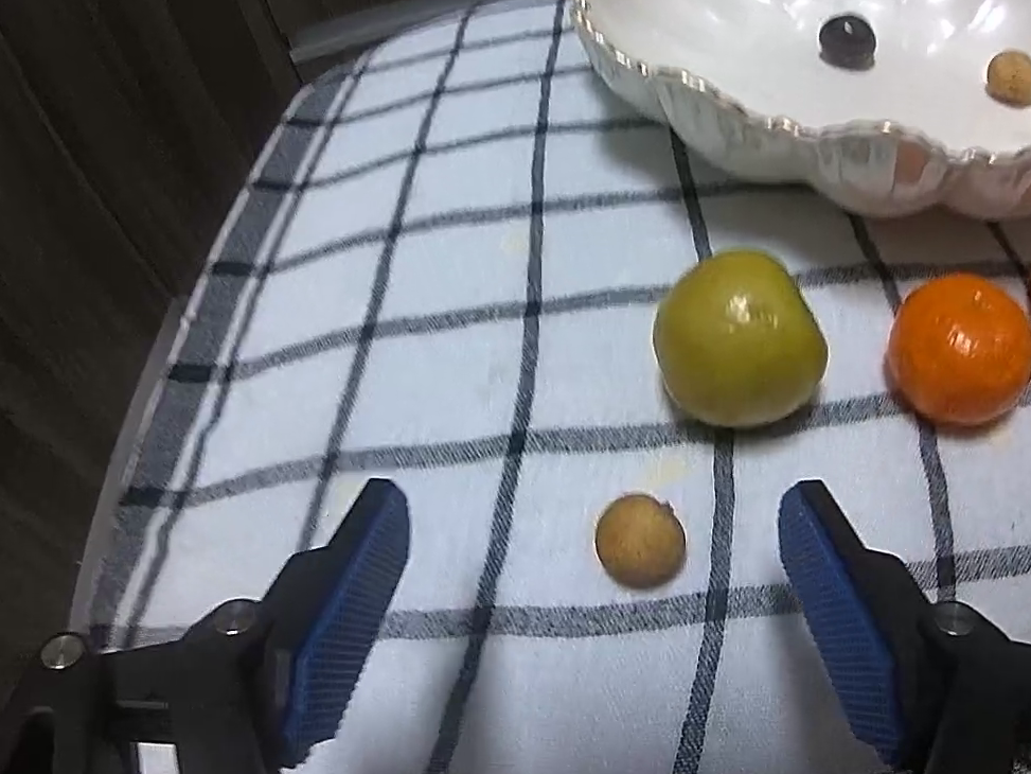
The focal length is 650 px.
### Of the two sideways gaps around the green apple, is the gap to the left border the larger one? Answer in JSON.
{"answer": "yes"}

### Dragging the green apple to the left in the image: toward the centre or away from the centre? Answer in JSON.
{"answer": "toward the centre"}

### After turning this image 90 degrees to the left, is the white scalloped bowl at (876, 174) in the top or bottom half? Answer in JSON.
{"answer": "top"}

